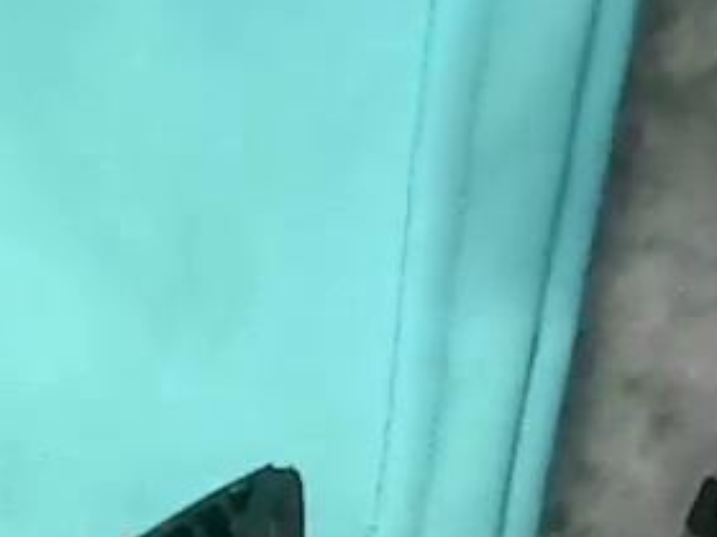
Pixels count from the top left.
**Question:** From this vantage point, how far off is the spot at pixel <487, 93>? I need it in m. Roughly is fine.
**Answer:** 0.15 m.

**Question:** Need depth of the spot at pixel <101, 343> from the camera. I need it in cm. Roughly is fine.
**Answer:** About 17 cm from the camera.

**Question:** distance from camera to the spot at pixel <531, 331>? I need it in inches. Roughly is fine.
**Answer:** 6 in or so.

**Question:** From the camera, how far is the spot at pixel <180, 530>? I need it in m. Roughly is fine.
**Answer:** 0.12 m, roughly.

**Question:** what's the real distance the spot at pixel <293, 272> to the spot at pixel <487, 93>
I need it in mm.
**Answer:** Estimated: 38 mm.

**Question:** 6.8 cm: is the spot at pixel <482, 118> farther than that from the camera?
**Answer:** Yes.

